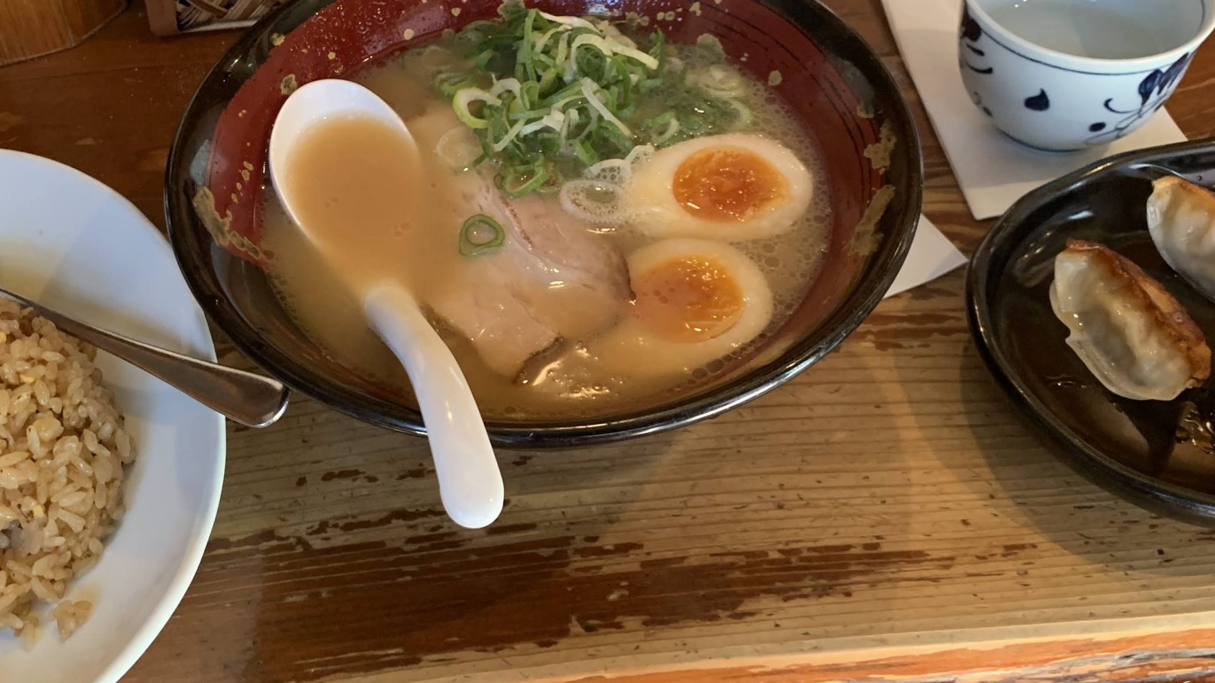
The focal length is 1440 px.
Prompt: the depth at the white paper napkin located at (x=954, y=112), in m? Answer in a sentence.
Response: The white paper napkin located at (x=954, y=112) is at a depth of 0.471 m.

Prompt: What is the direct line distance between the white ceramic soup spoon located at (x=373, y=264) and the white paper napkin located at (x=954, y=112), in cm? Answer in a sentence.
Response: Between the white ceramic soup spoon located at (x=373, y=264) and the white paper napkin located at (x=954, y=112), the distance is 20.2 cm.

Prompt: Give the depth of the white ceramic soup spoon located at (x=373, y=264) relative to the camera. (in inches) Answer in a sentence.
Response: In this image, the depth of the white ceramic soup spoon located at (x=373, y=264) is roughly 15.7 in.

